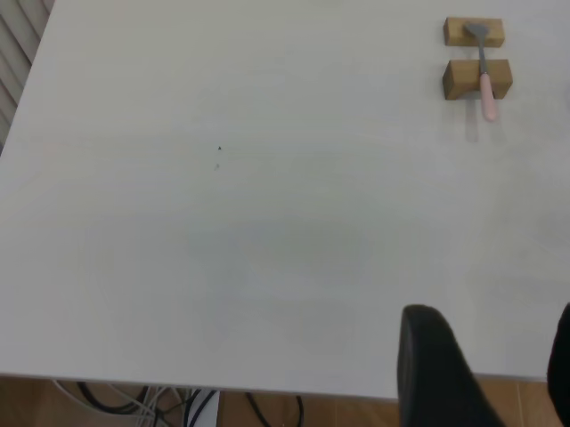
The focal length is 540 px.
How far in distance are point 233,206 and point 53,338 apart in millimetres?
197

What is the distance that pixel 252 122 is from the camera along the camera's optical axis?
57.4 centimetres

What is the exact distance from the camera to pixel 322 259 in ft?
1.662

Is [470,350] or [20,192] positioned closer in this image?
[470,350]

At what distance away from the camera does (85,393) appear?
1.580 m

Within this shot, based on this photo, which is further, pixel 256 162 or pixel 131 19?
pixel 131 19

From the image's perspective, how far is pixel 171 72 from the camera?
60.3cm

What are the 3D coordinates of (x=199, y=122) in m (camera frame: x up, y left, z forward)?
(0.103, 0.096, 0.575)

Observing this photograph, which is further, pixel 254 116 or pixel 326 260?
pixel 254 116

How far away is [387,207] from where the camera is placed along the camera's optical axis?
528mm

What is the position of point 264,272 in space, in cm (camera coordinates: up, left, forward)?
(-4.9, 2.5, 50.2)

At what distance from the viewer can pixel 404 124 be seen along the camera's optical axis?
1.867 feet

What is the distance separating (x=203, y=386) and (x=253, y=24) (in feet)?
1.330

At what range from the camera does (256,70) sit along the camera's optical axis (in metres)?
0.603

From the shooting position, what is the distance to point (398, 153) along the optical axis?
55.4 centimetres

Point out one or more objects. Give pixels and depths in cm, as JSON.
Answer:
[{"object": "pink spoon", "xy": [488, 102], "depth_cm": 52.4}]

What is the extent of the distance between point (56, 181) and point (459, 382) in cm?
52.7

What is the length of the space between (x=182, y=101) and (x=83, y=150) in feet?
0.372
